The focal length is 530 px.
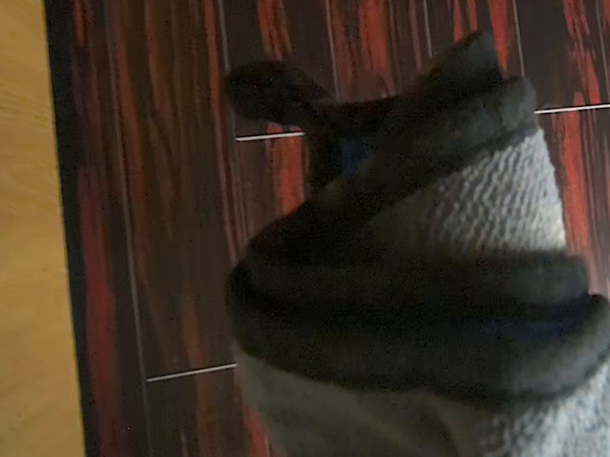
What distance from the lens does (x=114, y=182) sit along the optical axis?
653mm

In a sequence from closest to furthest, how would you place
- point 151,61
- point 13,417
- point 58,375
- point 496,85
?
point 496,85 → point 13,417 → point 58,375 → point 151,61

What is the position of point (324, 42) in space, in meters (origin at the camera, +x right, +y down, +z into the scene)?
(0.024, -0.201, 0.627)

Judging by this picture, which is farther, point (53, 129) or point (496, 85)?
point (53, 129)

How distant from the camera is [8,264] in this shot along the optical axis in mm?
521

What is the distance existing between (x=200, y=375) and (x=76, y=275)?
155 millimetres

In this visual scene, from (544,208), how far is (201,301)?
587mm

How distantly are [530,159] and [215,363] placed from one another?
596 mm

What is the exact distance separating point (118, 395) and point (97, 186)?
0.20m

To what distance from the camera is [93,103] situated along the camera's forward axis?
653mm

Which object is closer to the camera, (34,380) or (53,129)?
(34,380)

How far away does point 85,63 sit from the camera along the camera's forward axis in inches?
25.67

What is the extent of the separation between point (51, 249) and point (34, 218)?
32 millimetres

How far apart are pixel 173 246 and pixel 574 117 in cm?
47.6

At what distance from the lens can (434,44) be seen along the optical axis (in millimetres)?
609

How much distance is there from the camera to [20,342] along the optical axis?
20.84 inches

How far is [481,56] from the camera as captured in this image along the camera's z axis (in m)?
0.09

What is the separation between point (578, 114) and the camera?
1.919 feet

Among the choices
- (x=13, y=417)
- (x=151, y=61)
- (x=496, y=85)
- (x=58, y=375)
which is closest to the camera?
(x=496, y=85)

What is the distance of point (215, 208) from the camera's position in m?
0.65

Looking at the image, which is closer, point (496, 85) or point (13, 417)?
point (496, 85)

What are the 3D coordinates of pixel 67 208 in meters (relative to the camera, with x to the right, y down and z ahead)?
(-0.223, -0.023, 0.656)

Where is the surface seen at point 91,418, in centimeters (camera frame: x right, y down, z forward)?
(-19.5, 17.4, 65.4)
